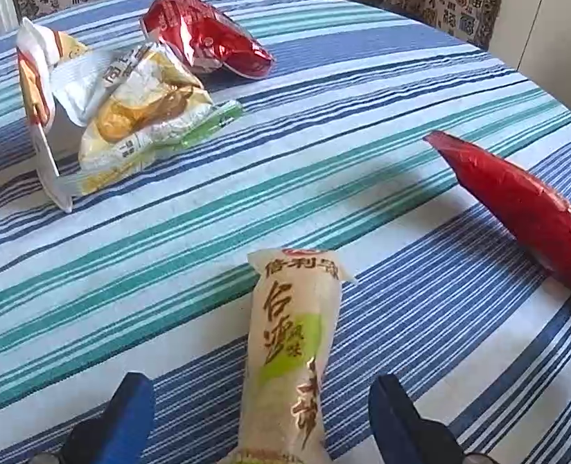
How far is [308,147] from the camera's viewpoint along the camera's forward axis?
21.8 cm

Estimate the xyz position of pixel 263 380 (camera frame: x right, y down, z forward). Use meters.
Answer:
(-0.006, 0.041, 0.114)

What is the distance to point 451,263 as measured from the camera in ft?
0.572

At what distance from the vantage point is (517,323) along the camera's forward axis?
0.514 feet

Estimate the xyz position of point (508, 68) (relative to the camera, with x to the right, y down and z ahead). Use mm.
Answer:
(212, -157, 342)

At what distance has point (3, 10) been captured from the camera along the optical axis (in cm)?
66.5

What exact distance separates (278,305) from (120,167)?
0.090m

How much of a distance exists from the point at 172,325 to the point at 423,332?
0.303 feet

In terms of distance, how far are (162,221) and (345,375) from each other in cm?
9.7

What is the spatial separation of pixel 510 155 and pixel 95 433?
262mm

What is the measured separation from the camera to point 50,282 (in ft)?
0.488

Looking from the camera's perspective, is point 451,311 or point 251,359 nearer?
point 251,359

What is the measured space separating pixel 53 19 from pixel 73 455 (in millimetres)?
427

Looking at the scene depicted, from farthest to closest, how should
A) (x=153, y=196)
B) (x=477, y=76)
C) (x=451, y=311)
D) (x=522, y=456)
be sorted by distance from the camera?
(x=477, y=76) → (x=153, y=196) → (x=451, y=311) → (x=522, y=456)

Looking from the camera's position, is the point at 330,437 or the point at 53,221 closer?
the point at 330,437

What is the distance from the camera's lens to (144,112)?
0.583ft

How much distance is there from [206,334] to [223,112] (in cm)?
10.1

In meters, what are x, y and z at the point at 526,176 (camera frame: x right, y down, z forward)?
(0.110, -0.027, 0.171)

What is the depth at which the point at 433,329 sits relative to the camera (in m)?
0.152

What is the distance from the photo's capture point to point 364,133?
0.233 metres

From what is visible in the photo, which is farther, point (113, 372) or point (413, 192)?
point (413, 192)

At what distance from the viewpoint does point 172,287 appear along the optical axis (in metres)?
0.153

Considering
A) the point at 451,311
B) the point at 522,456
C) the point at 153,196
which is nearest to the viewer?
the point at 522,456
